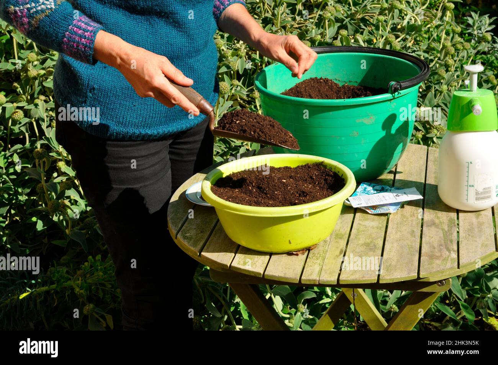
Input: Is the breadth of the seed packet near (376, 190) smaller than 0.03 m? Answer in JSON.
Output: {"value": false}
Input: Taking depth into account, what's the distance between the table slat near (406, 220) and the green plastic tub near (350, 118) (meters)? Answer in JSON.
Output: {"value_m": 0.27}
Input: how wide would u say the green plastic tub near (350, 118) is
Give it in meters. Answer in JSON.
Output: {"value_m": 0.37}
Input: How much is the width of the black trousers (meters)? Answer in JSON.
Output: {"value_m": 0.33}
